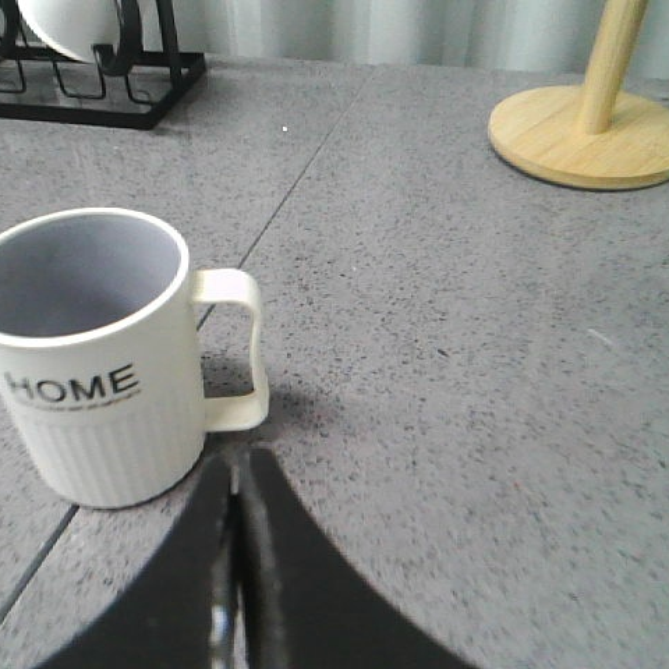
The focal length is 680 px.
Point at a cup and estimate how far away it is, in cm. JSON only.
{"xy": [75, 300], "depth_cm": 28.2}
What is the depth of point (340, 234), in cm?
41.5
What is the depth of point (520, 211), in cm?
41.7
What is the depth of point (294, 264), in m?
0.397
